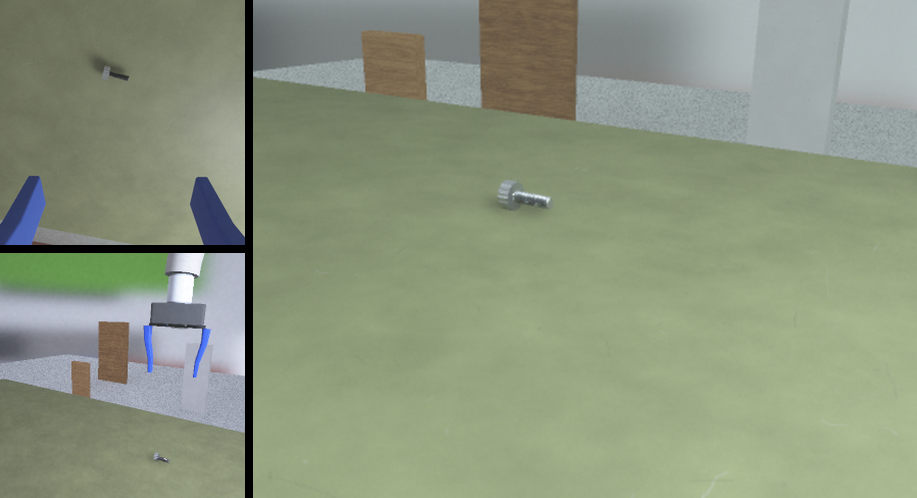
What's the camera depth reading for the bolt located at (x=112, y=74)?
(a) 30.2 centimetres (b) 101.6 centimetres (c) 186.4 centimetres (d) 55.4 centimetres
a
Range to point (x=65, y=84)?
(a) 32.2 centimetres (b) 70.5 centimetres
a
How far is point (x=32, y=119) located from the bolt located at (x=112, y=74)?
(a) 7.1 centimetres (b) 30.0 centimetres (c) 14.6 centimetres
c
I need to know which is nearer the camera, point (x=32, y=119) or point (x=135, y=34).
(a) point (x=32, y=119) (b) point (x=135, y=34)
b
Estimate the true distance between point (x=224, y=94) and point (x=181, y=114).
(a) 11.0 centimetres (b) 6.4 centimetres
b
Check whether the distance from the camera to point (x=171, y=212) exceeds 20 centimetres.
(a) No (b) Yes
b
